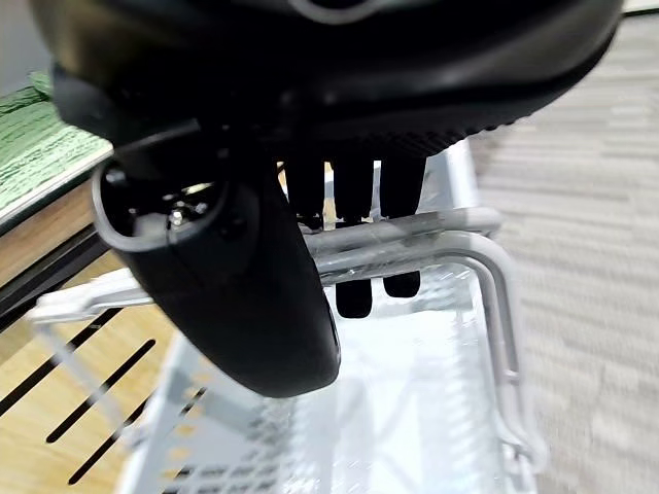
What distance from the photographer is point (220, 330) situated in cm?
6.1

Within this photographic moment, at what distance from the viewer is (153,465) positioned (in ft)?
0.723

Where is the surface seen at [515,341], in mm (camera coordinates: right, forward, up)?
(87, 146, -40)

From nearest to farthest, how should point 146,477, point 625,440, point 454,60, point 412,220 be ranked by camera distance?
point 454,60
point 412,220
point 146,477
point 625,440

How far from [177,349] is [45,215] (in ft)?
0.904

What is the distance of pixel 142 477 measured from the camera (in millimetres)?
213

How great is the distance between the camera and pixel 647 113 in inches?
44.57

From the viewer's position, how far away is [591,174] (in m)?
1.015

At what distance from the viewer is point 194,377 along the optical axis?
0.258 metres

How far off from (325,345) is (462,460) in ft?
0.917

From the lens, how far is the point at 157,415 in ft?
0.768

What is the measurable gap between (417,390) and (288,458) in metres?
0.144

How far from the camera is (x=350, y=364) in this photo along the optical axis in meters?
0.369

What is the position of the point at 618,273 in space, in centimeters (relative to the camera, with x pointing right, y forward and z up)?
(70.1, 74.9, -4.2)

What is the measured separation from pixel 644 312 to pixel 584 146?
0.743 metres

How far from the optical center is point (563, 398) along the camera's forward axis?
23.80 inches

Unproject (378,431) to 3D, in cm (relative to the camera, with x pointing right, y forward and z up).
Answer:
(4.8, 30.0, -17.0)

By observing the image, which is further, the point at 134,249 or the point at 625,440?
the point at 625,440

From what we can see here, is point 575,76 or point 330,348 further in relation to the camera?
point 330,348

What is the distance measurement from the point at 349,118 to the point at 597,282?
3.141 ft

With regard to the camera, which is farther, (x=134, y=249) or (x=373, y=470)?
(x=373, y=470)

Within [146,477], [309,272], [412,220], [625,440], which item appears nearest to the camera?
[309,272]

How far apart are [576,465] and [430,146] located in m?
0.723
